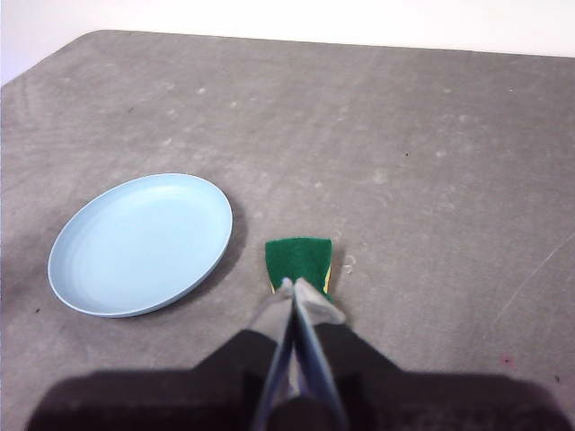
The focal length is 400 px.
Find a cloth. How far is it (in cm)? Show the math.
Position in the image: (300, 263)
Edge pixels: (265, 268), (330, 269)
Span in the image = sqrt((330 - 265)^2 + (269 - 268)^2) = 65 px
Real span ≈ 6.3 cm
Distance = focal length * real span / span in the image = 400 * 6.3 / 65 = 38.8 cm
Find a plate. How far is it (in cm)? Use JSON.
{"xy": [141, 244], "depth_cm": 46.8}
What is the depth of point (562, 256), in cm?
39.1
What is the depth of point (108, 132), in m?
0.64
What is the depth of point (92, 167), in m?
0.59
